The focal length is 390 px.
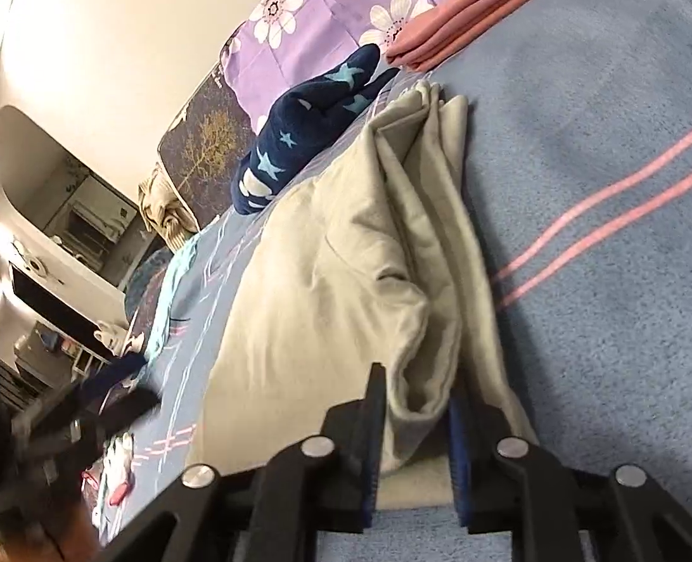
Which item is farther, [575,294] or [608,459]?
[575,294]

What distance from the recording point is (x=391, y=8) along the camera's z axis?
84.8 cm

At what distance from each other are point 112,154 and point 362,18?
60.07 inches

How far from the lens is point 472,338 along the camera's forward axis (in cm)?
12.4

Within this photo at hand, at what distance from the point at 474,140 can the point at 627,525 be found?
19.1cm

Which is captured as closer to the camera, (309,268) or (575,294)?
(575,294)

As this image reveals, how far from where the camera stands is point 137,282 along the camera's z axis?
143.8 centimetres

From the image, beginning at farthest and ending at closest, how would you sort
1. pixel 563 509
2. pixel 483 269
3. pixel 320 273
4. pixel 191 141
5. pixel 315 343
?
pixel 191 141, pixel 320 273, pixel 315 343, pixel 483 269, pixel 563 509

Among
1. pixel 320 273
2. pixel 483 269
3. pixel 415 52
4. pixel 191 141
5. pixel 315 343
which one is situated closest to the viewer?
pixel 483 269

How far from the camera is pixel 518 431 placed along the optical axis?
94 millimetres

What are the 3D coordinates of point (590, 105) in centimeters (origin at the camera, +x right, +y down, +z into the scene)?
(9.9, -7.4, 12.7)

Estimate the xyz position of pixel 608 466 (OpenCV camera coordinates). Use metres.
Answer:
(0.061, 0.046, 0.070)

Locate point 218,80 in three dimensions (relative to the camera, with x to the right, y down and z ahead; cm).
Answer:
(-49.4, -72.1, 124.4)

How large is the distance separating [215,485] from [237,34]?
1446 mm

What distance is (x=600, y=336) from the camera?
0.296 ft

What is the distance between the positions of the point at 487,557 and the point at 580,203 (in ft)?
0.39

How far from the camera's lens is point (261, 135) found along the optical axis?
53.4 cm

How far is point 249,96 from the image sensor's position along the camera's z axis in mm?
1199

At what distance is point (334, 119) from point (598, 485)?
477 millimetres

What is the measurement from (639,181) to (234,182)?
68.5 cm

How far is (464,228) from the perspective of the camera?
0.16m

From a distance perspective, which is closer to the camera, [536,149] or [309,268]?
[536,149]

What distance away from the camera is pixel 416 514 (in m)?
0.11
